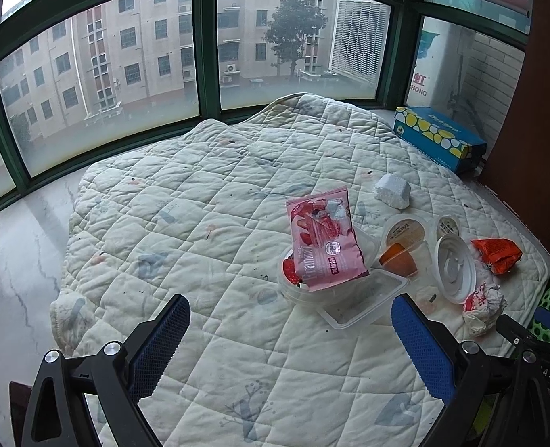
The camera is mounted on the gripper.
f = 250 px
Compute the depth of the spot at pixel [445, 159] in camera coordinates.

about 0.464m

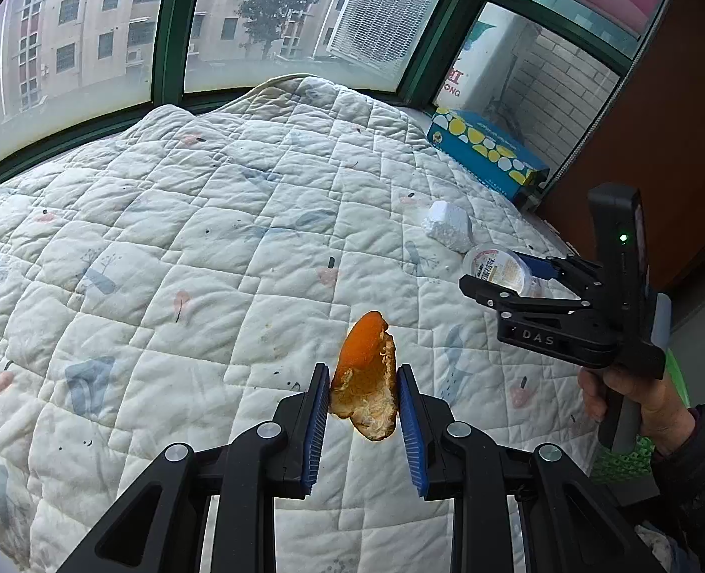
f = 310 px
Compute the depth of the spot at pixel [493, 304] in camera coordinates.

about 0.211m

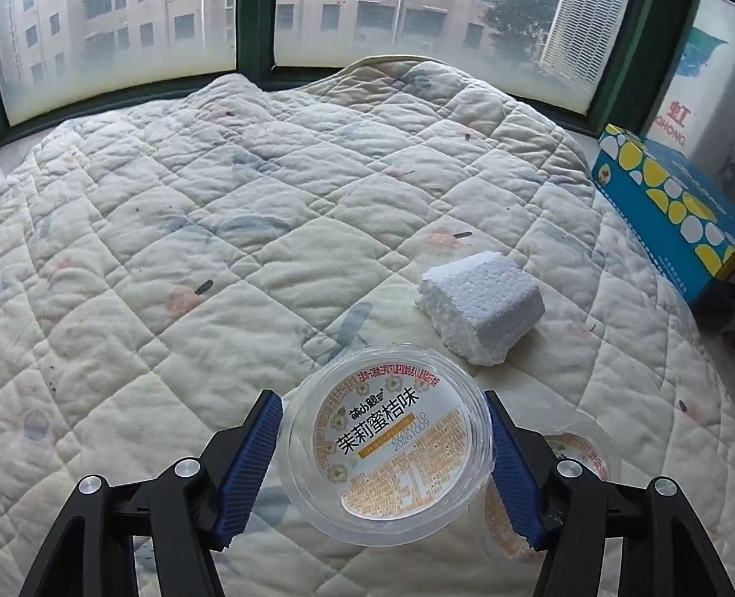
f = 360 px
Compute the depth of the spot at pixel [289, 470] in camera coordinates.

about 0.107m

